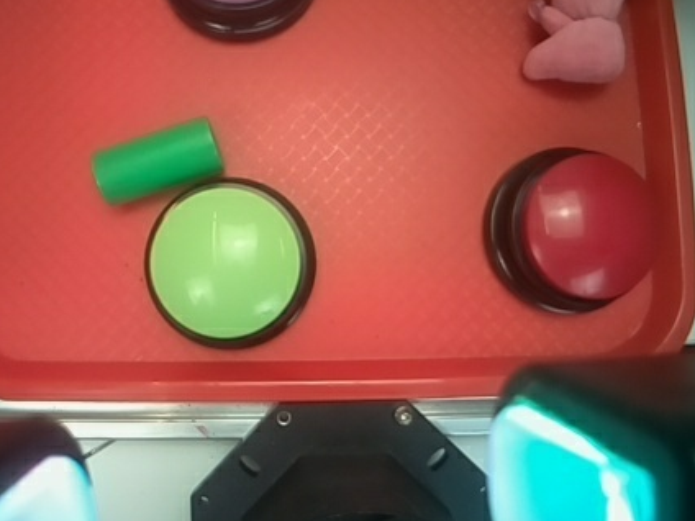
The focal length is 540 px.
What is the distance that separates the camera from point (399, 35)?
298 millimetres

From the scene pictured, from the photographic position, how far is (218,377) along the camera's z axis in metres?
0.27

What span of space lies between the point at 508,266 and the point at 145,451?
213 millimetres

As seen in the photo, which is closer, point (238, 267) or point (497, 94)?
point (238, 267)

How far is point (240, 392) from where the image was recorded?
0.883 ft

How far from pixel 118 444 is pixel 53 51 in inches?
8.51

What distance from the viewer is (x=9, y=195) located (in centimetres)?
27.2

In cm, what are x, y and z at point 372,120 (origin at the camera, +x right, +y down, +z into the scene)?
(1.4, -7.6, 29.4)

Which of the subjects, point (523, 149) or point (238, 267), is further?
point (523, 149)

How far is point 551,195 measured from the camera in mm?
273

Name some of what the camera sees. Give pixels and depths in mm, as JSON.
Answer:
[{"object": "pink plush bunny", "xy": [576, 13], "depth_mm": 278}, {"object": "green cylinder", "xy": [154, 163], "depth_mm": 255}, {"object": "red tray", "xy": [294, 371], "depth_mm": 277}, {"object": "light-green button", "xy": [228, 262], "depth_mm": 250}, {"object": "red button", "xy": [585, 225], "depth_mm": 271}]

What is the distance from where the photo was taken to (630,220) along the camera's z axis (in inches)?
10.81

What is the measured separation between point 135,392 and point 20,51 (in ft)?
0.65

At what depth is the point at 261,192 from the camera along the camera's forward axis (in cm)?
25.8

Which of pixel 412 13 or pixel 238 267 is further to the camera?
pixel 412 13

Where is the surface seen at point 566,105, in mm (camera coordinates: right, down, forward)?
(122, -86, 307)

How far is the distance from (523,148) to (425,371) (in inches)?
5.23

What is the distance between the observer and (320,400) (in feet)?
0.89
